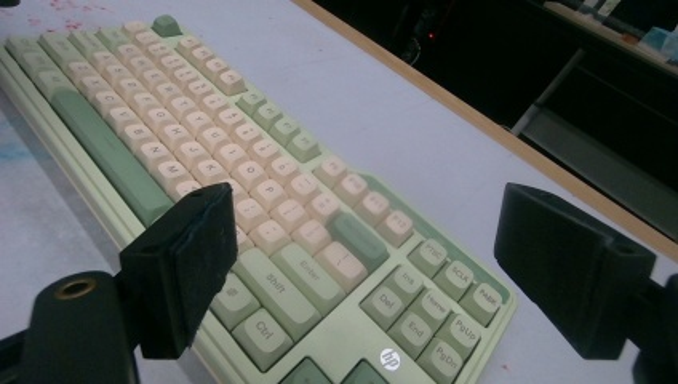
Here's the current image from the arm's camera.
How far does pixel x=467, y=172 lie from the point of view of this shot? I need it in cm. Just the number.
35.2
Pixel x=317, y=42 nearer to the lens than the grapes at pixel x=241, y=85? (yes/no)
Not found.
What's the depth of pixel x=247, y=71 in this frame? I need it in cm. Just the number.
35.7
